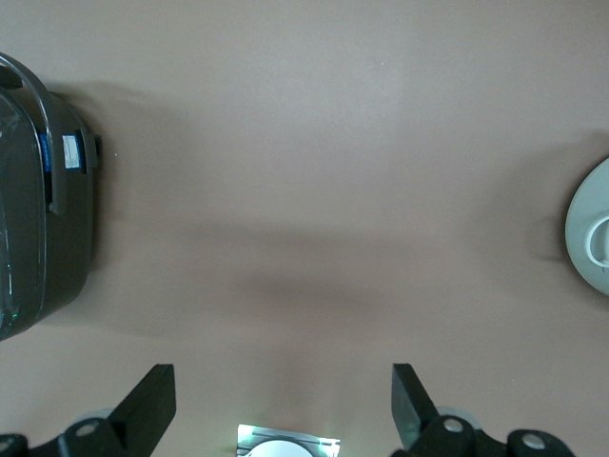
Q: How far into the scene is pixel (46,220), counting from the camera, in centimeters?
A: 46.9 cm
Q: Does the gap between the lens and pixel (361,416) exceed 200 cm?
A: No
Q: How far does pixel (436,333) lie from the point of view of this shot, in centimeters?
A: 63.5 cm
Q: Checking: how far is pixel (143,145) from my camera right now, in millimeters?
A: 588 mm
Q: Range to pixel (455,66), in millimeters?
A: 536 mm
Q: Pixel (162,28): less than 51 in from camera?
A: Yes
